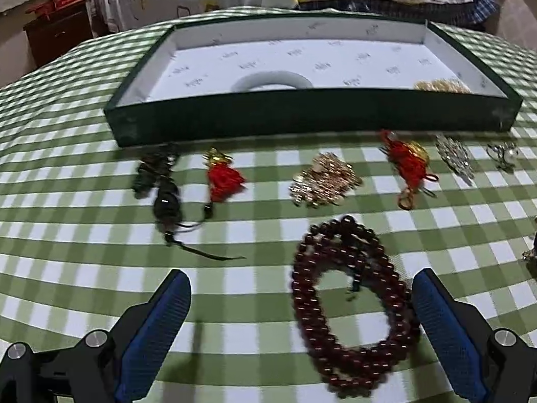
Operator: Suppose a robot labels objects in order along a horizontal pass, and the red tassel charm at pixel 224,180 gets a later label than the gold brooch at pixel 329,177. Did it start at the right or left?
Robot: right
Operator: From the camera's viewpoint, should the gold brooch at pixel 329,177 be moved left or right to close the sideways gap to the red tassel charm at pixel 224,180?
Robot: left
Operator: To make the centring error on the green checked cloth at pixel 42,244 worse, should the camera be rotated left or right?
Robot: right
